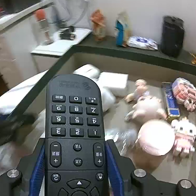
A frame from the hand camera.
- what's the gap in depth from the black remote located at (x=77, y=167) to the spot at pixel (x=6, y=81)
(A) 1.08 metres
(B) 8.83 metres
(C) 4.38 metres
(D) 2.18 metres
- A
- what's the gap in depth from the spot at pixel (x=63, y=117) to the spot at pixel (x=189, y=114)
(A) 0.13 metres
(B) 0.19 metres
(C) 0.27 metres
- A
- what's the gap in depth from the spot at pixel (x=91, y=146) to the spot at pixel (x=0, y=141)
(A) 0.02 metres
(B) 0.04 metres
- B
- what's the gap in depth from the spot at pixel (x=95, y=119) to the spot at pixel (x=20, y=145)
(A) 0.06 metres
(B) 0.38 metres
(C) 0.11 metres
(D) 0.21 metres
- C
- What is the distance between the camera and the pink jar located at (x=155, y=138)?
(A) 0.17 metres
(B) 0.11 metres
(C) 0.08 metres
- A
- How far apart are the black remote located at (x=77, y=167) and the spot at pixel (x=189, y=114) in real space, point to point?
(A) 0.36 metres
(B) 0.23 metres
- B
